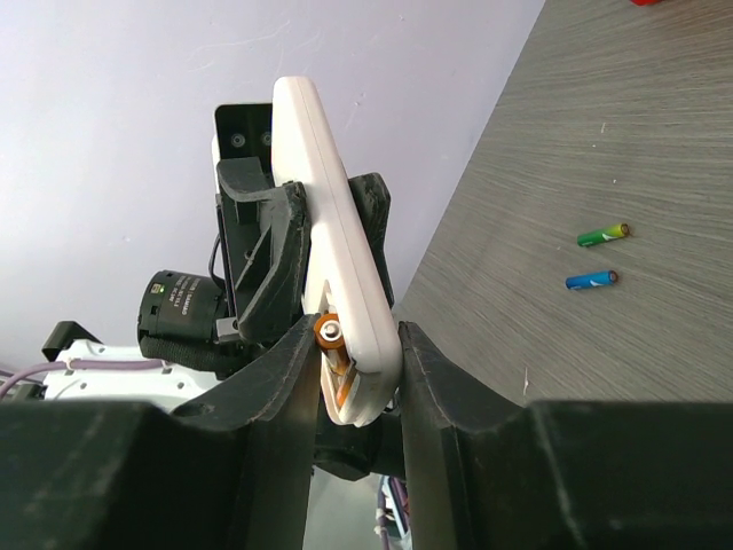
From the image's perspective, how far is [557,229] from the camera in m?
0.420

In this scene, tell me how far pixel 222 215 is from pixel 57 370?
0.257m

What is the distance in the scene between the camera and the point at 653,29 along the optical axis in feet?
1.283

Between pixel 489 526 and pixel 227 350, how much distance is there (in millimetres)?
254

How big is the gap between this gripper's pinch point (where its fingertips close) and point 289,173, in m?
0.068

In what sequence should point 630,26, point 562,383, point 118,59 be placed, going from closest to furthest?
point 562,383
point 630,26
point 118,59

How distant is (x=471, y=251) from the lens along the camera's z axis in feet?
1.809

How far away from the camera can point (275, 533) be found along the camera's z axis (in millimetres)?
77

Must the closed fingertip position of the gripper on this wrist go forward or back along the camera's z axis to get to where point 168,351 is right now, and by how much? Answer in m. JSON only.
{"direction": "forward", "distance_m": 0.135}

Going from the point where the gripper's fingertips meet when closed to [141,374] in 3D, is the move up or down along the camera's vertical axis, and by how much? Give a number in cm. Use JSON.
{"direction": "down", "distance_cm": 6.2}

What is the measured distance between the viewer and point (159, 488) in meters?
0.037

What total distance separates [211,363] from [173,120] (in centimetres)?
45.2

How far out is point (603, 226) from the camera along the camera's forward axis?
0.369m

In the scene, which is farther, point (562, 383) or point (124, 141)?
point (124, 141)

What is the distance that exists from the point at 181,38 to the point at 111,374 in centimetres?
44.2

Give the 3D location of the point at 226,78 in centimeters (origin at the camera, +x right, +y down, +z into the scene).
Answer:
(-19.2, -26.5, 60.2)

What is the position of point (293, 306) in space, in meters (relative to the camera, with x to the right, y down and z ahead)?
(-0.029, 0.013, 0.177)

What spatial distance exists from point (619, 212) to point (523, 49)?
0.352 metres

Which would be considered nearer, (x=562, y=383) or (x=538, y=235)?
(x=562, y=383)

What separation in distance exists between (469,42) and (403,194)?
0.234 m

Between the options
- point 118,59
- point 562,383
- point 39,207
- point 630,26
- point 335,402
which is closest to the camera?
point 335,402

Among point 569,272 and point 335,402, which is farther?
point 569,272

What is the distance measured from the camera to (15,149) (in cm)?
58.1

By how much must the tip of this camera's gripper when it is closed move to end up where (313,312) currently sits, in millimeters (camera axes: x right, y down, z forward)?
(-17, -5, 10)

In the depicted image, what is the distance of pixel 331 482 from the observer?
69.2 centimetres

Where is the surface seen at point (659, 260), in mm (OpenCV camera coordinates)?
(203, -10, 310)

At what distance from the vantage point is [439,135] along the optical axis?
67.7cm
